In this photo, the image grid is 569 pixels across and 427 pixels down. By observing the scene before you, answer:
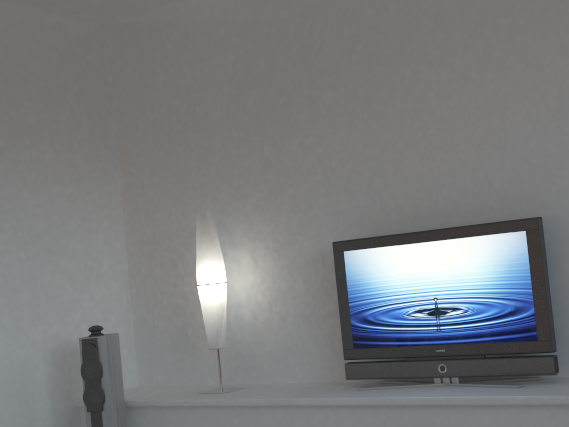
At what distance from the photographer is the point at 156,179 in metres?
6.88

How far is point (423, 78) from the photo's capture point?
5.57 meters

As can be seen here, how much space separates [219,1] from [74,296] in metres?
2.39

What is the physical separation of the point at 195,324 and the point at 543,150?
2906 millimetres

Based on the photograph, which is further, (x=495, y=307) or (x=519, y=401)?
(x=495, y=307)

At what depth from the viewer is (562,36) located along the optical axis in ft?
16.6

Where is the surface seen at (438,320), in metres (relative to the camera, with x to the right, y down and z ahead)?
(0.91, 0.63, 5.24)

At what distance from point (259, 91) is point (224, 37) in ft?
1.70

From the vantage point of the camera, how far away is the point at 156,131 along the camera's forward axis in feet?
22.6

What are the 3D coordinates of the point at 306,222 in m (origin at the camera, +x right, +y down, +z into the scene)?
(0.15, 0.06, 6.08)

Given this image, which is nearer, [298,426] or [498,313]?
[498,313]

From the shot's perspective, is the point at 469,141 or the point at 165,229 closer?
the point at 469,141

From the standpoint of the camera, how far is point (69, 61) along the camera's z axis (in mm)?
6840

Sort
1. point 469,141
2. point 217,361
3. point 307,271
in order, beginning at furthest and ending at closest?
1. point 217,361
2. point 307,271
3. point 469,141

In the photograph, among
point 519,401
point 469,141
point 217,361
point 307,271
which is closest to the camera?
point 519,401

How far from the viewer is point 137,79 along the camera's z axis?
23.0ft

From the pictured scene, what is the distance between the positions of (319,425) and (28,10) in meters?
3.65

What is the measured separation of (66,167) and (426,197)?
9.02 feet

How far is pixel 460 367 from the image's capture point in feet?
16.9

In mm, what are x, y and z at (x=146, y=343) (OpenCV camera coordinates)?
(-1062, 1007, 6950)

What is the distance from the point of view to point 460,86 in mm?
5419

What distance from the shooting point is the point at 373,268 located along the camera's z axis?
5.49 m

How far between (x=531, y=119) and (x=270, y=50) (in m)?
1.97
